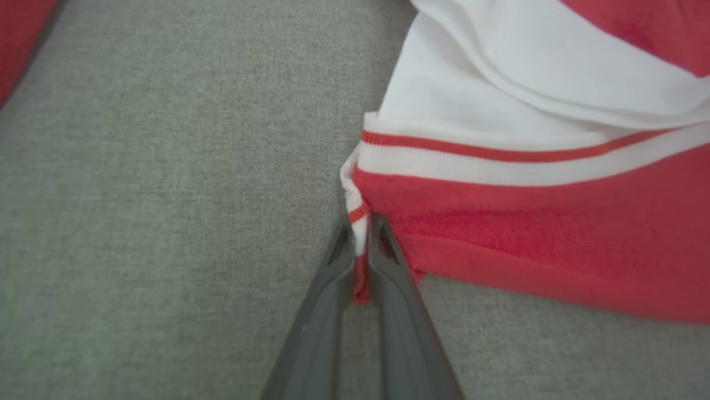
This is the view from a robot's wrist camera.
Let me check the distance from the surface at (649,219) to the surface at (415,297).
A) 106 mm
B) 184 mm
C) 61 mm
A) 106 mm
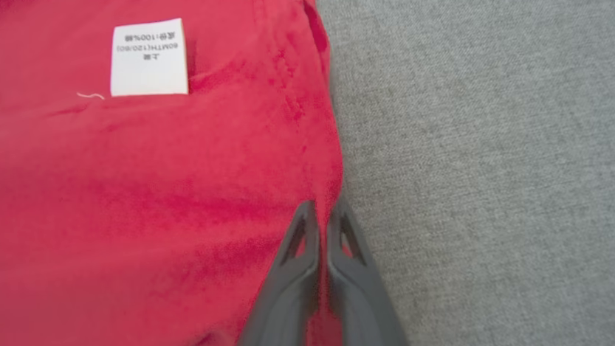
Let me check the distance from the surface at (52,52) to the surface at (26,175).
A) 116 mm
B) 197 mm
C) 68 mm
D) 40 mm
C) 68 mm
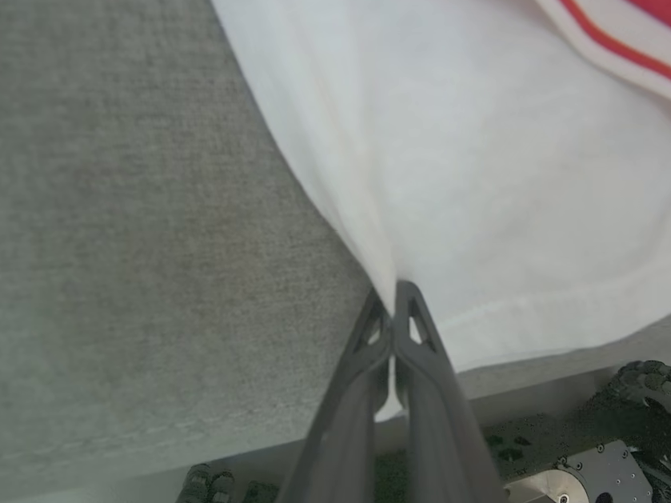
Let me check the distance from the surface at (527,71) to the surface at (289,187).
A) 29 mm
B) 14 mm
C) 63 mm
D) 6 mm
C) 63 mm
